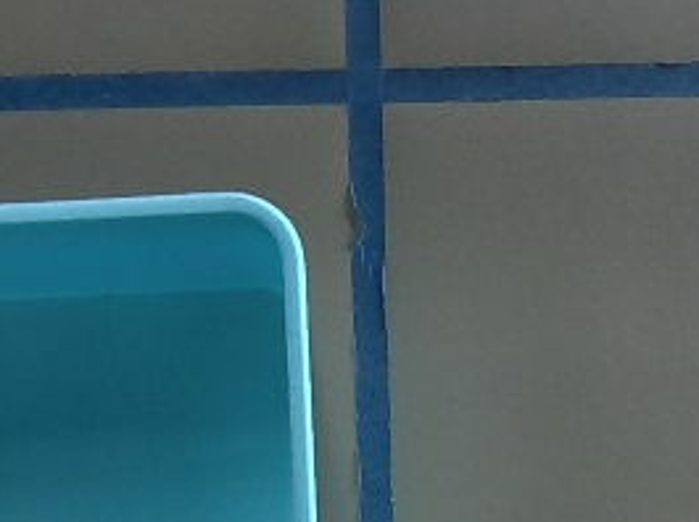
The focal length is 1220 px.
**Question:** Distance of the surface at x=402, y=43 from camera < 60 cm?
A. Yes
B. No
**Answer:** A

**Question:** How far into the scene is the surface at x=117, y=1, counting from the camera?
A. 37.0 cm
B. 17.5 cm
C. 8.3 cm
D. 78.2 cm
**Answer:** A

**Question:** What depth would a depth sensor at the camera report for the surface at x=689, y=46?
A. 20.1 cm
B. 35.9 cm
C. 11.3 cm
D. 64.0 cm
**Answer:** B

